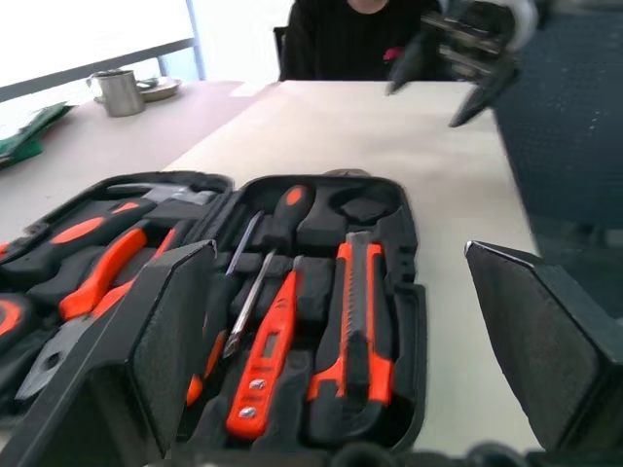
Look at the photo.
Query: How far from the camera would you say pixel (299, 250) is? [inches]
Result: 10.7 inches
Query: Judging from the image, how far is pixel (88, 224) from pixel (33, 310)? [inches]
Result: 3.2 inches
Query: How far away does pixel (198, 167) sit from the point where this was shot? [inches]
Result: 17.1 inches
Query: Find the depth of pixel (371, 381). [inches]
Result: 6.7 inches
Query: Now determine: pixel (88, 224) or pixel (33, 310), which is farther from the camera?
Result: pixel (88, 224)
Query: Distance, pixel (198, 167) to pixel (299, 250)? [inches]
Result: 8.7 inches
